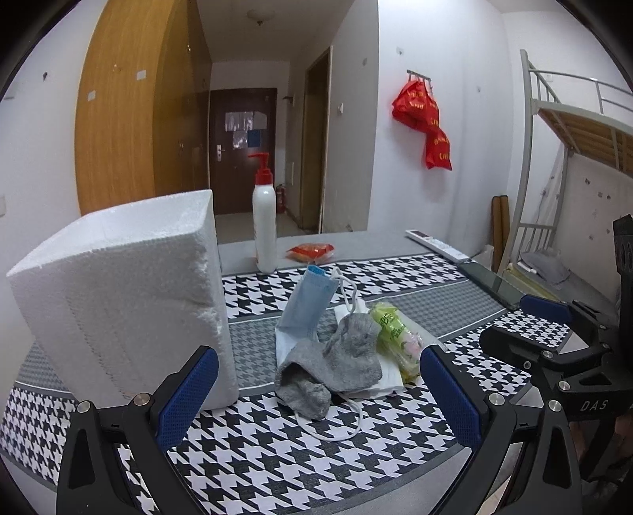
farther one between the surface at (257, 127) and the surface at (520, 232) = surface at (257, 127)
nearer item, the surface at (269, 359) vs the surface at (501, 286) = surface at (269, 359)
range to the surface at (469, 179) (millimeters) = 1571
